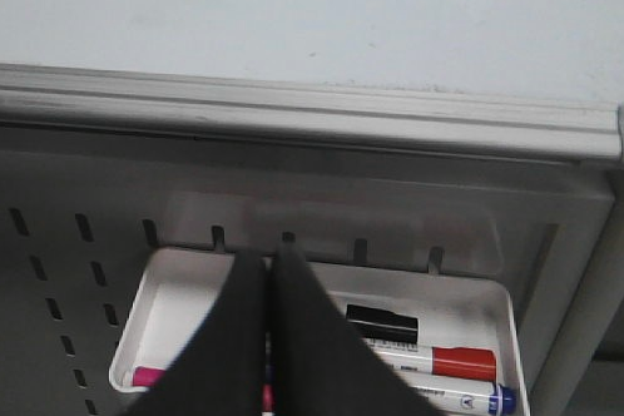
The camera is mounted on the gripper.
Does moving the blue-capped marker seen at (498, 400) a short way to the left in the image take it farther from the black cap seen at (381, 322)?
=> no
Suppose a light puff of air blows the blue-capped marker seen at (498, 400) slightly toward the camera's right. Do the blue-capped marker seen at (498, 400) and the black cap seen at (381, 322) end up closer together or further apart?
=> further apart
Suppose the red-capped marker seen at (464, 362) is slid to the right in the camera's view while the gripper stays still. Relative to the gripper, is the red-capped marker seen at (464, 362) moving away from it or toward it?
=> away from it
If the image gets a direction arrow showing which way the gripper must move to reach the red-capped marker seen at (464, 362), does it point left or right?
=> right
